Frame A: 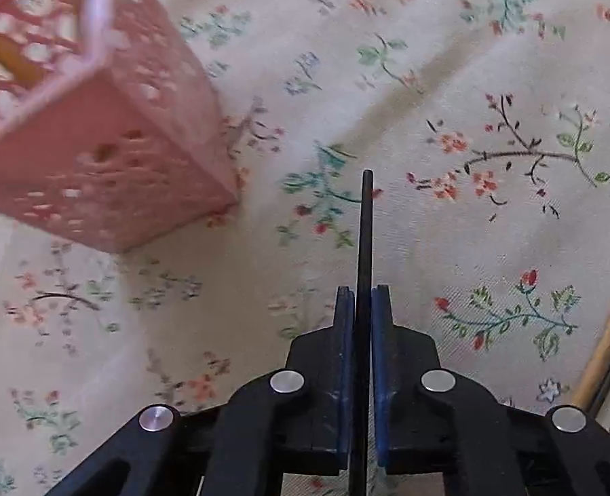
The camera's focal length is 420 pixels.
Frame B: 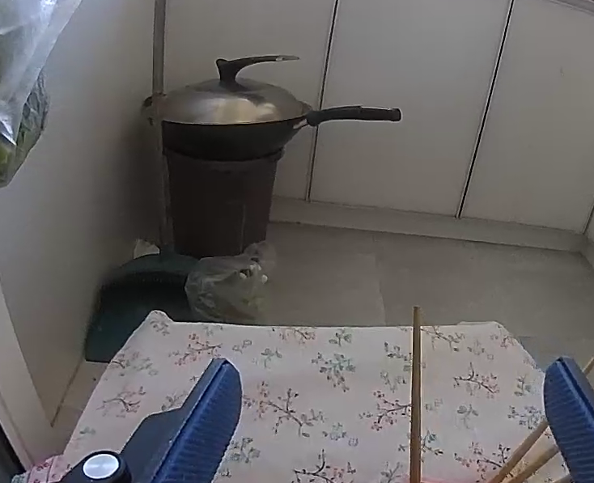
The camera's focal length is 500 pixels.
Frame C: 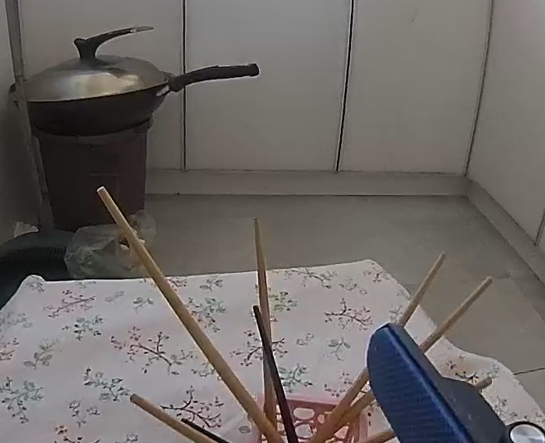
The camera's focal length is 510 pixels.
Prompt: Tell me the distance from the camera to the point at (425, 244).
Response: 124.6 cm

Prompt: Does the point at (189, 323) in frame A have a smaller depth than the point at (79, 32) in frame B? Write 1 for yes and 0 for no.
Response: 1

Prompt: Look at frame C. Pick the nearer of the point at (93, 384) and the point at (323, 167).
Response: the point at (93, 384)

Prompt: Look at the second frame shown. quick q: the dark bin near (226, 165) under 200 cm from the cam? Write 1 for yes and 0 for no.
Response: 1

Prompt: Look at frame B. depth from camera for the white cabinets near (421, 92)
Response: 111.8 cm

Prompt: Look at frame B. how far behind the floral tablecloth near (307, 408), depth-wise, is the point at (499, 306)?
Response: 63.0 cm

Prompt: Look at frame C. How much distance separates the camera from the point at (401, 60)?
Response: 122.9 cm

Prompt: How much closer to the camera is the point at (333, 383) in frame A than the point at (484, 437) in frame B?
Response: 35.0 cm

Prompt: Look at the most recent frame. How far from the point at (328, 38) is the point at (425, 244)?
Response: 55.2 cm

